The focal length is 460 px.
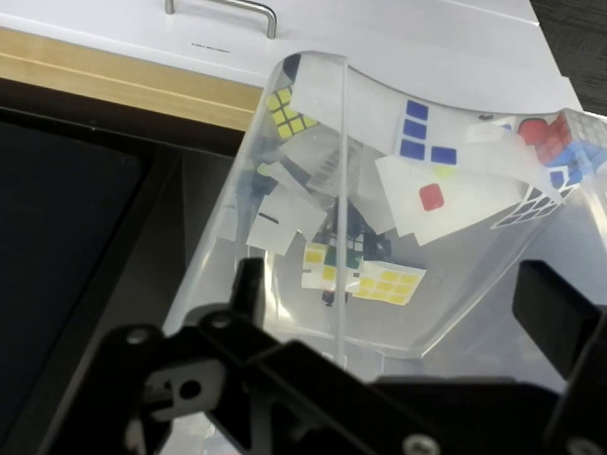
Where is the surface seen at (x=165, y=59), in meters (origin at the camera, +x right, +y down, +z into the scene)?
(-0.126, -0.154, 0.424)

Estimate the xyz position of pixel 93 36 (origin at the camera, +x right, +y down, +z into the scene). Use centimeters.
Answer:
(-19.0, -17.3, 42.3)

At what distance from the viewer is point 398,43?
0.525m

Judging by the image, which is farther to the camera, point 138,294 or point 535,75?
point 535,75

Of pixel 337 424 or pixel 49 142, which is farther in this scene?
pixel 49 142

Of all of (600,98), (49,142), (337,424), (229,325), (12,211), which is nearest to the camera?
(337,424)

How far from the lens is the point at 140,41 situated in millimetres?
431

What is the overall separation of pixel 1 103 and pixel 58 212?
0.409 ft

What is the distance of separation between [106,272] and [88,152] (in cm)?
13.0

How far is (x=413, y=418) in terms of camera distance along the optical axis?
75mm

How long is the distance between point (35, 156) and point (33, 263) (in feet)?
0.348

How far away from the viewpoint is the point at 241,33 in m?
0.472

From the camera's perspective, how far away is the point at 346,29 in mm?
523

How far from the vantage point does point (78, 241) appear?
1.079 feet

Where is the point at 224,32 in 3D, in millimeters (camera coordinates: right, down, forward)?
(-79, -196, 468)

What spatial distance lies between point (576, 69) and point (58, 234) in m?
1.369

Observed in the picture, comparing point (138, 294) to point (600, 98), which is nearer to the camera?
point (138, 294)

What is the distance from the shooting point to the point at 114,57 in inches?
16.21

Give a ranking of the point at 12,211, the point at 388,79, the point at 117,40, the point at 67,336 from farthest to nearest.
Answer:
the point at 388,79 > the point at 117,40 > the point at 12,211 > the point at 67,336

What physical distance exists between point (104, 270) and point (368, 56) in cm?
34.4

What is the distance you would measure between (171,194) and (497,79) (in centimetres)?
37.0

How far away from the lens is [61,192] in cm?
35.4

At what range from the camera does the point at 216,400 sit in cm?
11.6
